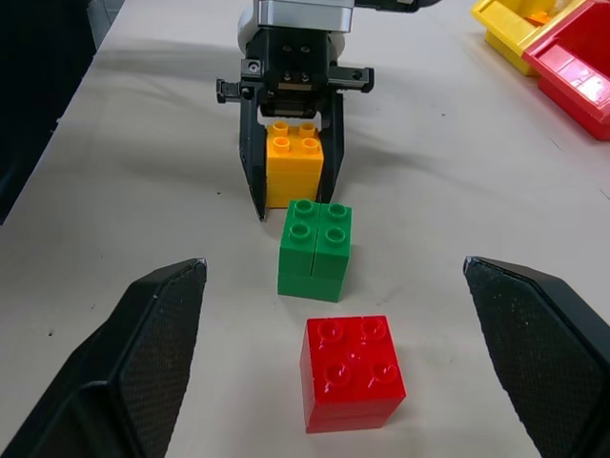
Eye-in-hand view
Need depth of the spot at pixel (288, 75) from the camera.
20.4 cm

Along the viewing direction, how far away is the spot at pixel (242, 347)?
16.5 cm

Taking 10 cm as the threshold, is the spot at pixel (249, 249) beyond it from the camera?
yep

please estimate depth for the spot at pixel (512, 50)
37.1 cm

